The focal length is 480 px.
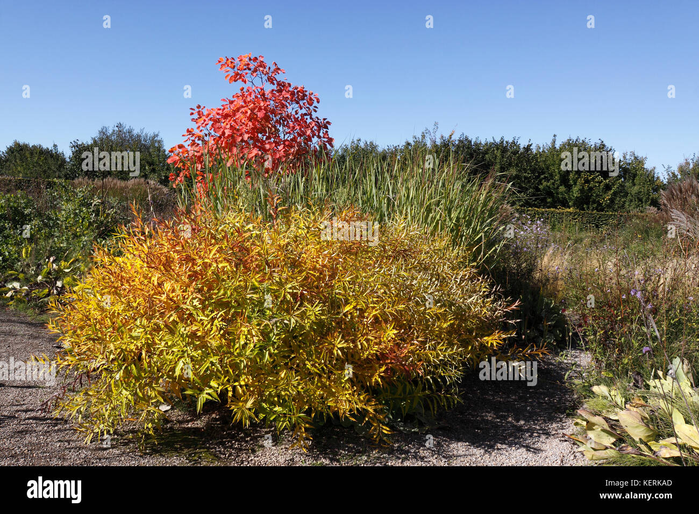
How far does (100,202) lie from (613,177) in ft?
63.3

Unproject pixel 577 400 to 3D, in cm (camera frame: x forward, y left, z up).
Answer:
(445, -209, -131)

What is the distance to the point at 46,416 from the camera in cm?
379

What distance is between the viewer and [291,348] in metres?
3.23

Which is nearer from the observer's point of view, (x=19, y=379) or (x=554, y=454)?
(x=554, y=454)

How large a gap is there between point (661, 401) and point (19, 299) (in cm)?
725

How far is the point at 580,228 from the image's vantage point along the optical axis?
48.9ft

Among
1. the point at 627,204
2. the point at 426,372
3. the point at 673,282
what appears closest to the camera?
the point at 426,372

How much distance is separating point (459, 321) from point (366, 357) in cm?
82

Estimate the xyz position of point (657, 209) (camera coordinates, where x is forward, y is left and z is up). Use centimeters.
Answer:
(1819, -1157, 178)

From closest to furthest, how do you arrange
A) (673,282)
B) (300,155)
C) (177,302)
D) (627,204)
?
(177,302) → (673,282) → (300,155) → (627,204)

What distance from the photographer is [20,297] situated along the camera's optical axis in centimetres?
639

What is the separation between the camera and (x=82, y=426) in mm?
3588

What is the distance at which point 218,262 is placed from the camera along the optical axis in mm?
3080

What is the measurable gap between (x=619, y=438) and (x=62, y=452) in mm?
3922

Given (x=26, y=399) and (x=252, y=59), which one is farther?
(x=252, y=59)

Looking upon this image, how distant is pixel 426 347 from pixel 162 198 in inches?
474

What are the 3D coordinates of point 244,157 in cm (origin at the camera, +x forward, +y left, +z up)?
(603, 130, 124)

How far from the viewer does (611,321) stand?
4.66m

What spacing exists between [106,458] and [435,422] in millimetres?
2413

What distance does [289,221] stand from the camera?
3762 millimetres

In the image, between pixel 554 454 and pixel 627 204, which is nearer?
pixel 554 454

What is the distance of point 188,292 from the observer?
306cm
